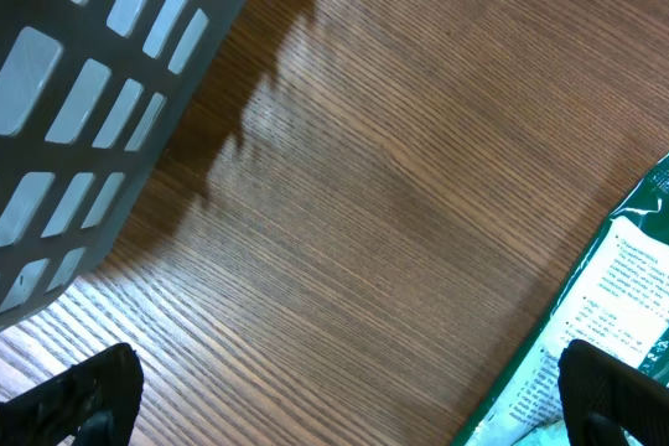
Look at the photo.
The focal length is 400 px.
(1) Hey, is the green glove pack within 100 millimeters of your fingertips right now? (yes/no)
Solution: no
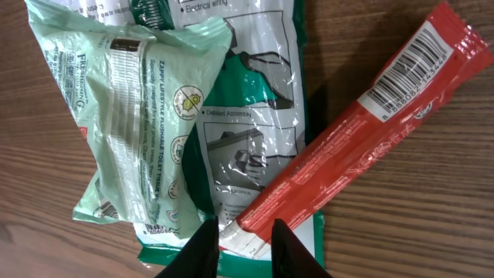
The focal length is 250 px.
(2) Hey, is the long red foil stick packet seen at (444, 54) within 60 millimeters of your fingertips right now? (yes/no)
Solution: no
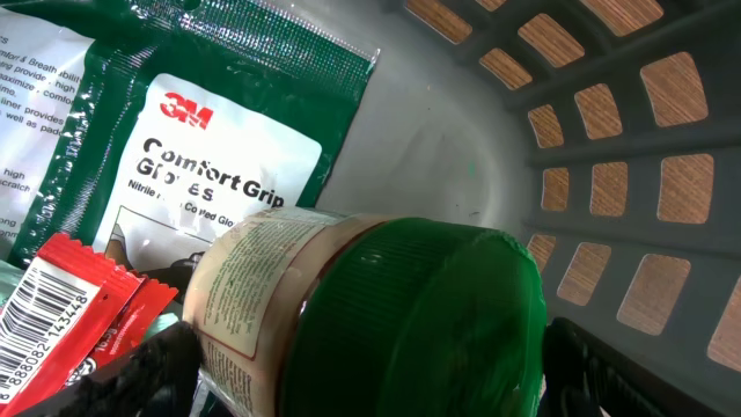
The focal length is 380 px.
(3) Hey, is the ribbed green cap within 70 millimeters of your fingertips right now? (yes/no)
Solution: yes
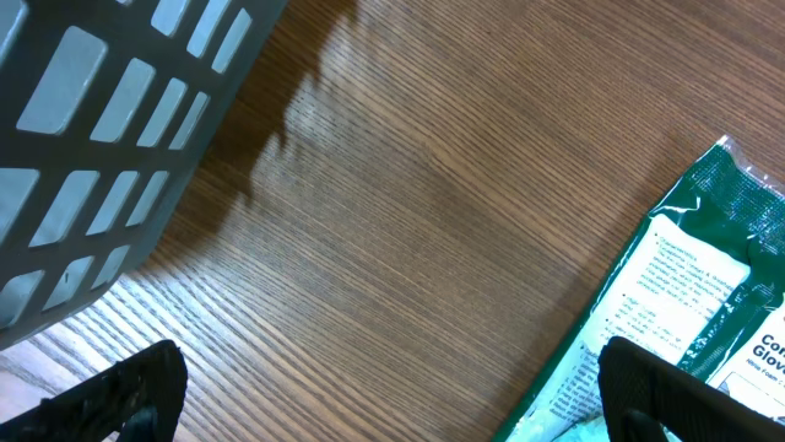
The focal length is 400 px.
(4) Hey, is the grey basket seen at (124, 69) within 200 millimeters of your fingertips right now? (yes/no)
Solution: yes
